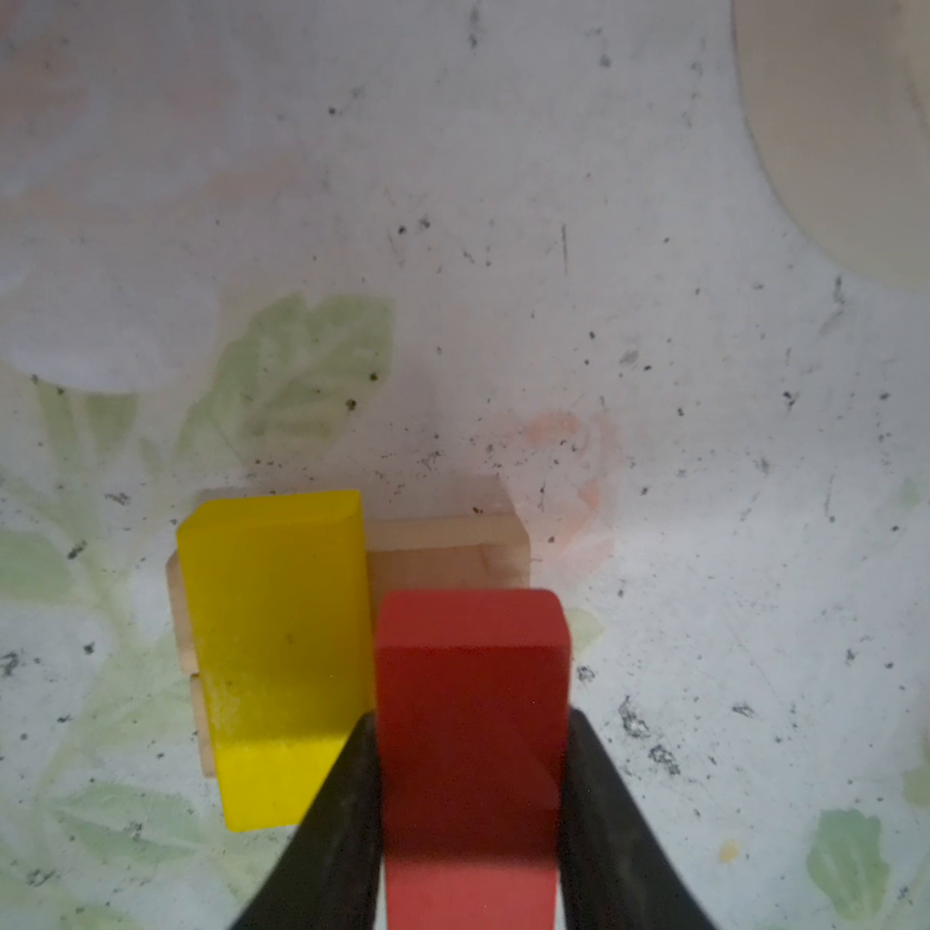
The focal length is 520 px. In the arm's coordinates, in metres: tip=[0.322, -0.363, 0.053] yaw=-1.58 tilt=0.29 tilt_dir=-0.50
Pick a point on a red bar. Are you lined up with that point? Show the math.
Red bar: at (470, 643)
Spot straight below the gripper: (469, 749)
Gap right in the picture ≈ -0.002 m
Gap up in the picture ≈ 0.027 m
Picture right, in the arm's axes = (cos(yaw), sin(yaw)) = (cos(-1.58), sin(-1.58)) = (-0.009, -1.000)
Picture up, in the arm's axes = (-sin(yaw), cos(yaw)) = (1.000, -0.009)
Move = gap right * picture right + gap up * picture up = -0.002 * (-0.009, -1.000) + 0.027 * (1.000, -0.009) = (0.027, 0.002) m
New position = tip + move = (0.322, -0.363) + (0.027, 0.002) = (0.349, -0.361) m
Distance to move = sqrt(0.027^2 + 0.002^2) = 0.027 m
Lined up (within 0.02 m)? 0.027 >= 0.02, so no
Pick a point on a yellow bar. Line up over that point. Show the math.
Yellow bar: at (275, 643)
Spot straight below the gripper: (469, 749)
Gap right in the picture ≈ -0.034 m
Gap up in the picture ≈ 0.017 m
Picture right, in the arm's axes = (cos(yaw), sin(yaw)) = (cos(-1.58), sin(-1.58)) = (-0.009, -1.000)
Picture up, in the arm's axes = (-sin(yaw), cos(yaw)) = (1.000, -0.009)
Move = gap right * picture right + gap up * picture up = -0.034 * (-0.009, -1.000) + 0.017 * (1.000, -0.009) = (0.017, 0.034) m
New position = tip + move = (0.322, -0.363) + (0.017, 0.034) = (0.339, -0.329) m
Distance to move = sqrt(0.017^2 + 0.034^2) = 0.038 m
Lined up before the move (within 0.02 m)? 0.038 >= 0.02, so no
